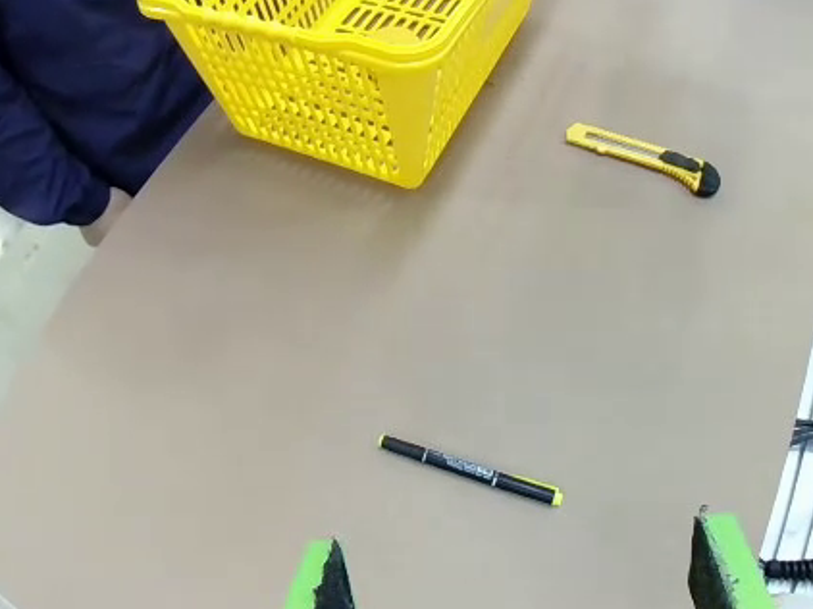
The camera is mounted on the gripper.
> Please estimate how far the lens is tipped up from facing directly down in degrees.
28
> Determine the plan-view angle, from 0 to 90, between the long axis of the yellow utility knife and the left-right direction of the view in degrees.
28
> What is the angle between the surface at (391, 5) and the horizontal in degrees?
0
